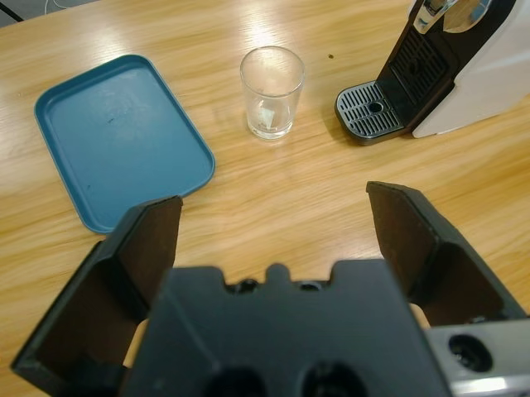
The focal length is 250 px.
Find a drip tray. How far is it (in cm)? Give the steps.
Position in the image: (365, 112)
Endpoints: (351, 88), (381, 140)
Apparent size = √((381 − 351)² + (140 − 88)²) = 60 px
Real size ≈ 8.6 cm
Distance = focal length × real size / apparent size = 250 × 8.6 / 60 = 35.8 cm
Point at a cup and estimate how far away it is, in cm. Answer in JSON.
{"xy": [273, 74], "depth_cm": 31.4}
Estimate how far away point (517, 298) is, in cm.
29.5
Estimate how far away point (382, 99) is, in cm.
33.6
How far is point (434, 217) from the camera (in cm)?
8.1
